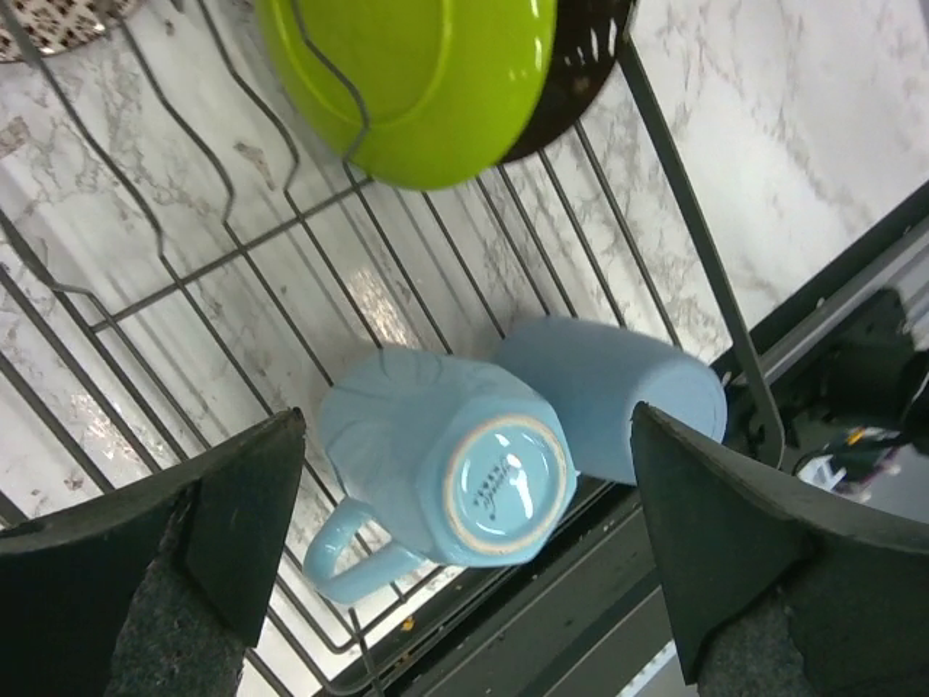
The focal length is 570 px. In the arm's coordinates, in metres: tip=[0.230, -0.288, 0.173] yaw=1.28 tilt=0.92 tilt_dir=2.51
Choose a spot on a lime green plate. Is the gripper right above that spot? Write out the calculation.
Lime green plate: pixel (450, 73)
Going straight down, the gripper lands at: (402, 399)
Offset right in the image ~ 0.018 m
Offset up in the image ~ 0.117 m
Image right, in the arm's axes = (cos(yaw), sin(yaw)) = (cos(1.28), sin(1.28)) = (0.287, 0.958)
Image up, in the arm's axes = (-sin(yaw), cos(yaw)) = (-0.958, 0.287)
Move = offset right * image right + offset up * image up = 0.018 * (0.287, 0.958) + 0.117 * (-0.958, 0.287) = (-0.107, 0.051) m
Target = tip + move = (0.230, -0.288) + (-0.107, 0.051) = (0.123, -0.237) m
Length of the move = sqrt((-0.107)**2 + 0.051**2) = 0.119 m
Lined up (within 0.02 m)? 0.119 >= 0.02, so no
